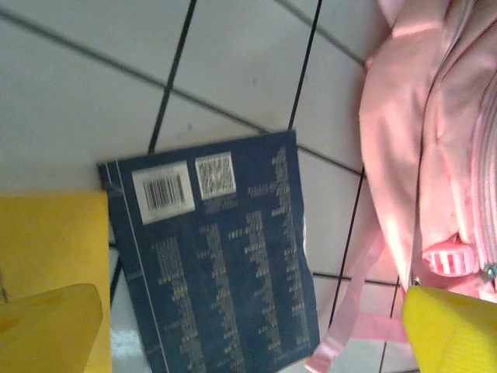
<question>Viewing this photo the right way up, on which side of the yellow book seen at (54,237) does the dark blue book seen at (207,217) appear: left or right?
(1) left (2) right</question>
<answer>(2) right</answer>
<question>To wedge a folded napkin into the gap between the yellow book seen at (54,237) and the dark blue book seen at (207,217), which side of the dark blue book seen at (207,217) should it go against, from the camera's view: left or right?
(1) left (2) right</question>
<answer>(1) left</answer>
